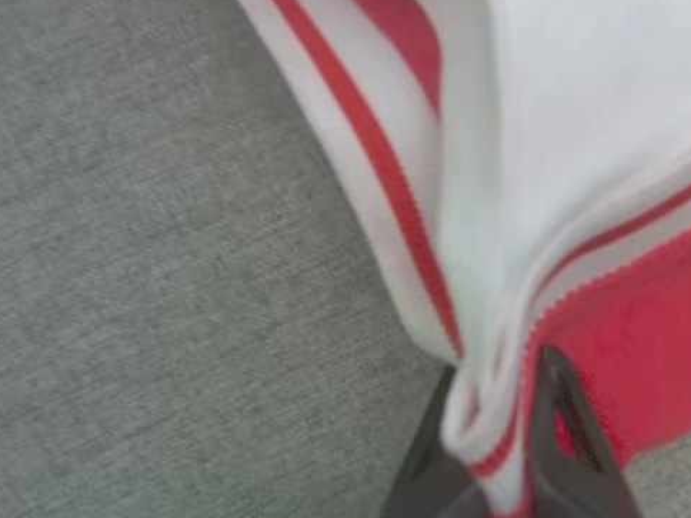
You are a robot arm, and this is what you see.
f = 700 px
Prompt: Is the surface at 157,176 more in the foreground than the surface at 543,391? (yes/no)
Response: no

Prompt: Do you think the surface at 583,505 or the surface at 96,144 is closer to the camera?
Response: surface at 583,505

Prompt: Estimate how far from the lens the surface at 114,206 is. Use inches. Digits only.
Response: 5.1

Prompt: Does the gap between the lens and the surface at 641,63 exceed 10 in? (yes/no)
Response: no

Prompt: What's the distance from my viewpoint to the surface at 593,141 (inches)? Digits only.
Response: 4.0

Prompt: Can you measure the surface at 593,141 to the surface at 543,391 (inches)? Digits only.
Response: 1.5

